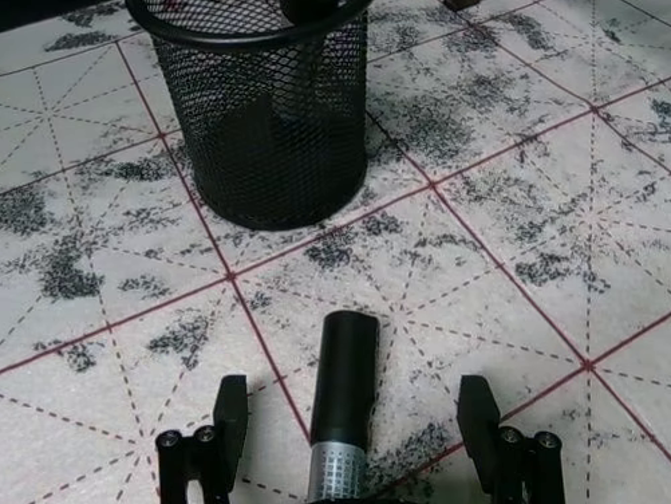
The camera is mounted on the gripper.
Q1. whether the point at (567, 304) is farther from the viewer than the point at (253, 40)
(Y/N)
A1. Y

Q2. whether the point at (342, 308) is farther from the viewer than the point at (115, 460)
(Y/N)
A2. Y

Q3. What's the camera's distance to the marker at (344, 393)?
A3. 17.3cm

Q4. Depth to the point at (146, 388), please.
A4. 19.3cm

Q5. What's the range from the camera to the point at (303, 333)?
A5. 20.4cm

